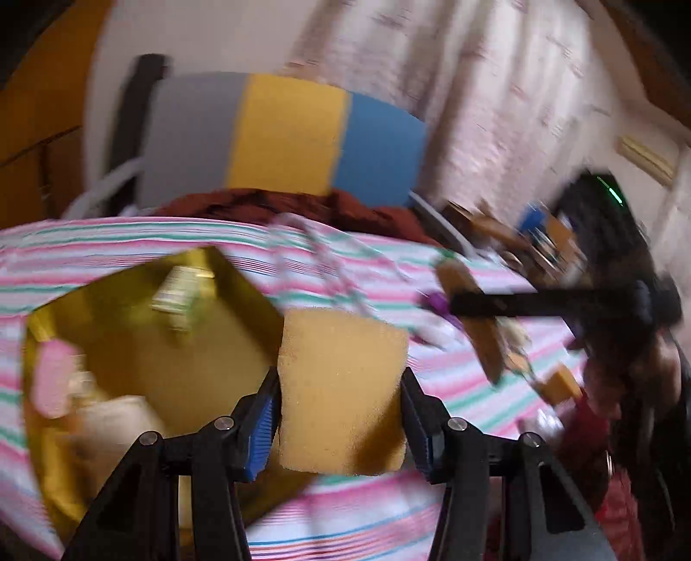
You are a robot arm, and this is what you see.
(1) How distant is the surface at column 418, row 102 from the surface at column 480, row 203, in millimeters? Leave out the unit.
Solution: 625
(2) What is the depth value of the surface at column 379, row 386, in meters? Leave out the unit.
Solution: 0.096
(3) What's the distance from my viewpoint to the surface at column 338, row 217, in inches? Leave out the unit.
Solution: 30.2
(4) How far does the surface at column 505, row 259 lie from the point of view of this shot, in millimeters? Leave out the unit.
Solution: 1170
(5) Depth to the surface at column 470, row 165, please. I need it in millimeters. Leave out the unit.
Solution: 1025
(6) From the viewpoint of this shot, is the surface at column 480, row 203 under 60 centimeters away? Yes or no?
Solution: No
